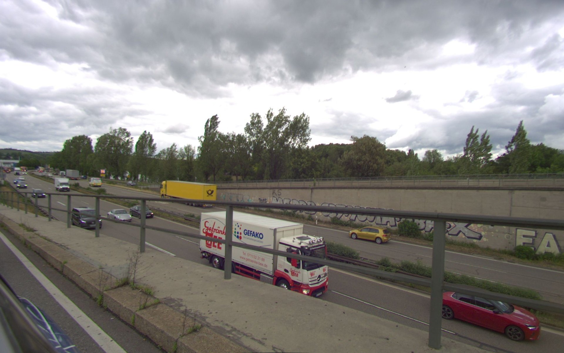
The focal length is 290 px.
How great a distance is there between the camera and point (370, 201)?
35182mm

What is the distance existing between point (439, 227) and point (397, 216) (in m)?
4.34

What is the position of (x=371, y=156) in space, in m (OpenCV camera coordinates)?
(14.66, -2.85, 45.63)

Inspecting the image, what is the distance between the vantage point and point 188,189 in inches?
2067

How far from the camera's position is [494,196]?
89.4 feet

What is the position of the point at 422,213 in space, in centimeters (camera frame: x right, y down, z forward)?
(1545, 390, 3122)

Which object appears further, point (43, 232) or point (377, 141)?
point (377, 141)

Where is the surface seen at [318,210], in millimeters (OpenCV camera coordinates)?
(5573, 4588, 40118)

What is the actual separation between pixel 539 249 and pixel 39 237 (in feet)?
111

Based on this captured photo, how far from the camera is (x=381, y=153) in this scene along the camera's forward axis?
44054 mm

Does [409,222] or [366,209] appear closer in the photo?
[409,222]

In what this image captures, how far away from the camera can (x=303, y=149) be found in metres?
56.0

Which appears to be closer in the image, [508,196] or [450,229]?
[508,196]

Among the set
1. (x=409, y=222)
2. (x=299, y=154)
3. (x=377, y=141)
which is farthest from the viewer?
(x=299, y=154)

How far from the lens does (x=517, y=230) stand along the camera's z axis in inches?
1027

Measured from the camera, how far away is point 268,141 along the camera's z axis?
223ft

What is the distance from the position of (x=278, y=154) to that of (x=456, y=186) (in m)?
37.4

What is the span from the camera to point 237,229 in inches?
691

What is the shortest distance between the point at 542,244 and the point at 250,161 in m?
60.8

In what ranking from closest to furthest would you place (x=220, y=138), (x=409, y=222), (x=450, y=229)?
(x=450, y=229) < (x=409, y=222) < (x=220, y=138)

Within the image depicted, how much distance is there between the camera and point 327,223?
3898 cm

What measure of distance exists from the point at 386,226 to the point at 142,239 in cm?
2591

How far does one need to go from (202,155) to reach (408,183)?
48857mm
